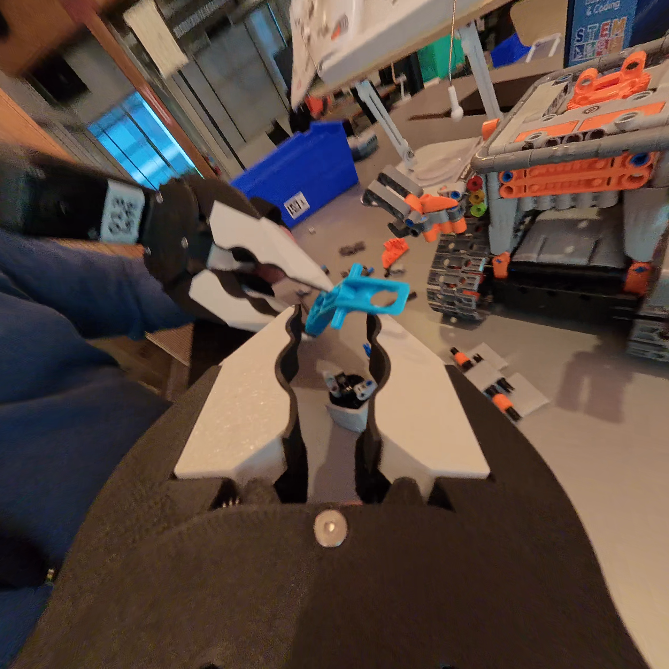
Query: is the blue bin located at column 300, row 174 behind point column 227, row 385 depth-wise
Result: Yes.
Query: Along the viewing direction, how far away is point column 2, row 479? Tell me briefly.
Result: Close to 7.0 in.
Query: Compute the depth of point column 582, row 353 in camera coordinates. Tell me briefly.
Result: Roughly 6.8 in from the viewpoint.
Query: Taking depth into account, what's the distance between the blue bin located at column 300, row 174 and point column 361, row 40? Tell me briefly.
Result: Around 8.8 in.
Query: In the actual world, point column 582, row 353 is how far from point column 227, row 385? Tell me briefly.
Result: Roughly 8.0 in in a straight line.
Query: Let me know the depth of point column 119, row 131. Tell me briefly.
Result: Roughly 188.3 in.
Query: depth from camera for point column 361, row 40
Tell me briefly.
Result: Close to 11.7 in.
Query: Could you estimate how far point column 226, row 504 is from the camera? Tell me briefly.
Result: 2.4 in or so.
